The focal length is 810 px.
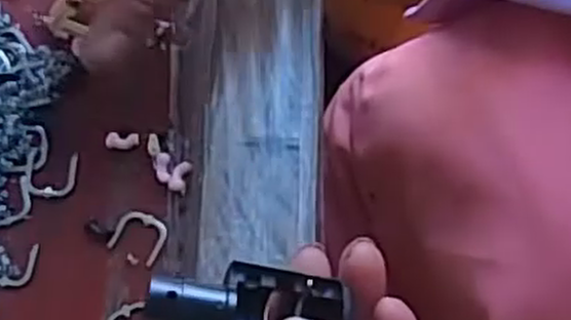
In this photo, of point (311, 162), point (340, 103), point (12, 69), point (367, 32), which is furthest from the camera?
point (367, 32)

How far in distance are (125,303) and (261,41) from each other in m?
0.107

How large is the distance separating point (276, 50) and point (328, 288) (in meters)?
0.116

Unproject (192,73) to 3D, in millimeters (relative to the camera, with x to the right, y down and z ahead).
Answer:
(-37, -34, 321)

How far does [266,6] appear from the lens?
1.004 ft

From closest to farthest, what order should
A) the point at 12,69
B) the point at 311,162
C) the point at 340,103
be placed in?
the point at 311,162 < the point at 12,69 < the point at 340,103

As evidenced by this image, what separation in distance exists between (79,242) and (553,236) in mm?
169

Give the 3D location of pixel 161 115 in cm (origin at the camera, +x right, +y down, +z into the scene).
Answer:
(-4.7, -1.7, 31.1)

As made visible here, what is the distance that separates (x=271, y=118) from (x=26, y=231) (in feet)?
0.325

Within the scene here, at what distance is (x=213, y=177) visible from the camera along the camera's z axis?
0.286 meters

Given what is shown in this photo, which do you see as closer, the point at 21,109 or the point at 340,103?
the point at 21,109

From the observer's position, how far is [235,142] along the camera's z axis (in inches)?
11.40

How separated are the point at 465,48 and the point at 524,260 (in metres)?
0.107

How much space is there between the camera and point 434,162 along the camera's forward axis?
339mm

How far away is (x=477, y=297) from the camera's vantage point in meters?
0.312

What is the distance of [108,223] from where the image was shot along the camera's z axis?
299mm

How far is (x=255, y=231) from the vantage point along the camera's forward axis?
0.280 metres

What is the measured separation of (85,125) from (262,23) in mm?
77

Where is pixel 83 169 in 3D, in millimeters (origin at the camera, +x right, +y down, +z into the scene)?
(-76, 4, 304)

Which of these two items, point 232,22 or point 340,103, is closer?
point 232,22

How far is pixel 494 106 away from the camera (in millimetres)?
319

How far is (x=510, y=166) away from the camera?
0.997 ft
